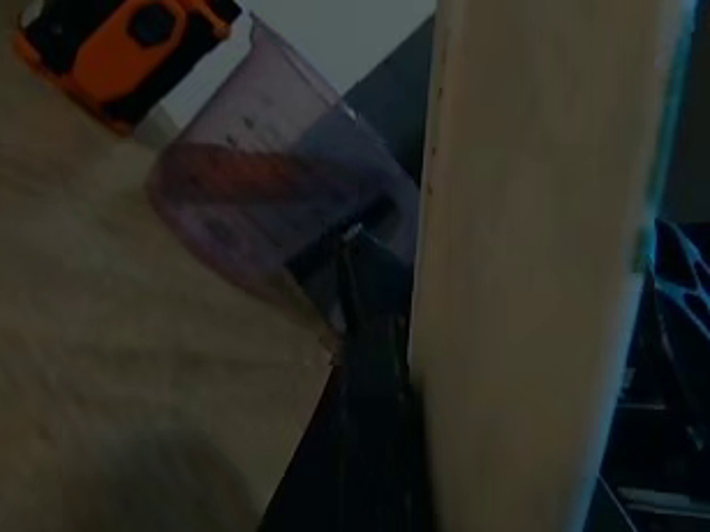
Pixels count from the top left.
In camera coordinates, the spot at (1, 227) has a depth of 32.9 centimeters.
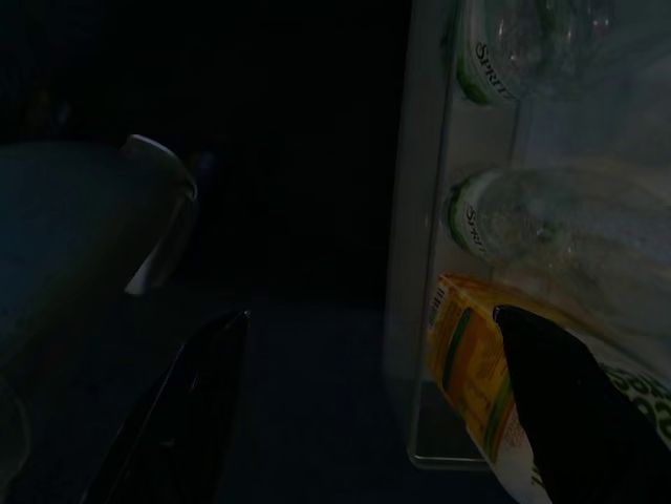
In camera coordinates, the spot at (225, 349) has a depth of 9.3 centimeters.
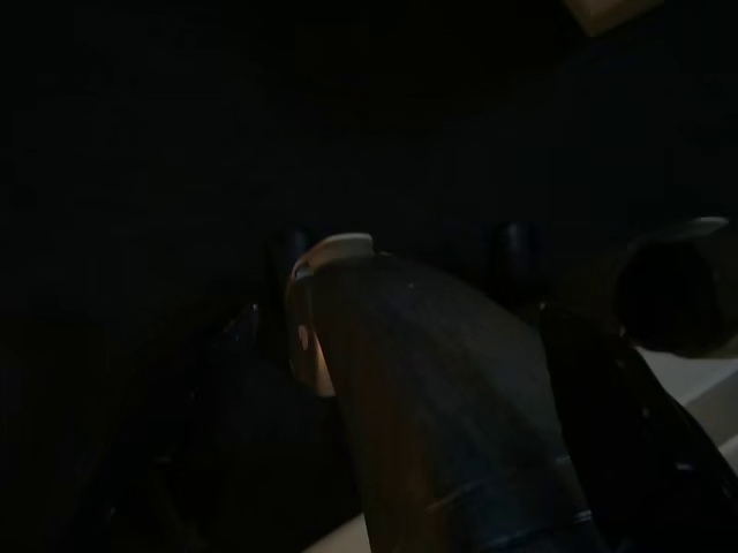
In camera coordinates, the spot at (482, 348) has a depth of 12.8 centimeters.
